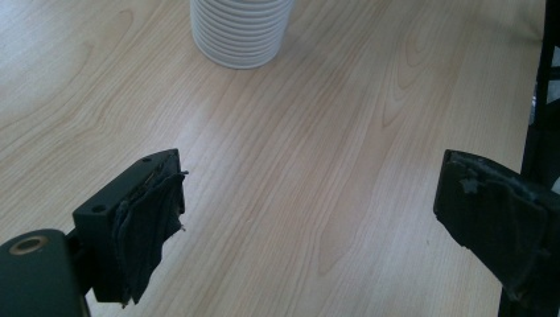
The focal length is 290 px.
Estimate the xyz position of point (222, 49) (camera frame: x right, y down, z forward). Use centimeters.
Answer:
(-4.2, -7.9, 20.8)

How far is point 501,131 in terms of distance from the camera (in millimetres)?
261

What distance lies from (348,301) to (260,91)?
16.0 centimetres

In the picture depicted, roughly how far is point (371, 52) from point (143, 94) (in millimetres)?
197

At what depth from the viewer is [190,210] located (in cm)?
18.2

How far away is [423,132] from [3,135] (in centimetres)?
29.8

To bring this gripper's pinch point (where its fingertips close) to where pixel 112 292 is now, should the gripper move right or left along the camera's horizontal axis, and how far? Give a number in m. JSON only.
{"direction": "left", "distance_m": 0.048}

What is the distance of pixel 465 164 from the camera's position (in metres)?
0.078

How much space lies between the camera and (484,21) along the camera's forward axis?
312 mm

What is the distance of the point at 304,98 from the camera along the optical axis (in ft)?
0.750

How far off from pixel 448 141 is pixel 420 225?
82mm

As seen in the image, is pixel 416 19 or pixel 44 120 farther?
pixel 416 19

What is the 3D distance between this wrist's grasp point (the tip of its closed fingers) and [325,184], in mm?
99

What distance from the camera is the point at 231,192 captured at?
19.1 cm

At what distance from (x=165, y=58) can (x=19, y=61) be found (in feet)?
0.307

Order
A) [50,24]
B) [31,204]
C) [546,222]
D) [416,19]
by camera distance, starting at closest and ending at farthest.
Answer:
[546,222], [31,204], [50,24], [416,19]

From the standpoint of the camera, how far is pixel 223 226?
0.598ft

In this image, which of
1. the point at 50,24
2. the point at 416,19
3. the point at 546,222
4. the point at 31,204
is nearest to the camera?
the point at 546,222

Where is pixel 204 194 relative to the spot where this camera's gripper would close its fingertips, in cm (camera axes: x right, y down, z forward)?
(-5.9, 2.2, 7.5)

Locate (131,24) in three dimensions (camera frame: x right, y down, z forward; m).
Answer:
(-0.115, -0.104, 0.221)

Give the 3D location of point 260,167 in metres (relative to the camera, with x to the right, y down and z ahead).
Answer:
(-0.013, 0.006, 0.201)

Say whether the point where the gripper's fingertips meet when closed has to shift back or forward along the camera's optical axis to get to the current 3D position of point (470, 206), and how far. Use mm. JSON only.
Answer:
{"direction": "back", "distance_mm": 34}

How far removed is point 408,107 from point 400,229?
10.6 cm

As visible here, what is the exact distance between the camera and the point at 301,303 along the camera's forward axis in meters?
0.176

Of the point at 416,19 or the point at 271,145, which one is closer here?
the point at 271,145

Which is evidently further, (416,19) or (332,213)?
(416,19)

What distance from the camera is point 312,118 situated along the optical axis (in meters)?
0.224
